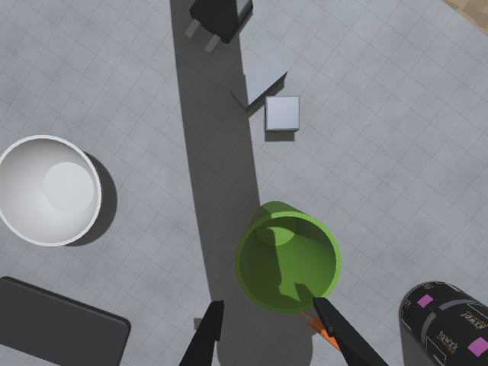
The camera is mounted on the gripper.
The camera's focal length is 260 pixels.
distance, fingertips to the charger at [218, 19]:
22.3 centimetres
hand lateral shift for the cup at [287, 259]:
Right: 2.5 centimetres
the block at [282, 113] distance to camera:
21.7 centimetres
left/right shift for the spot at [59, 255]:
Left: 20.0 centimetres
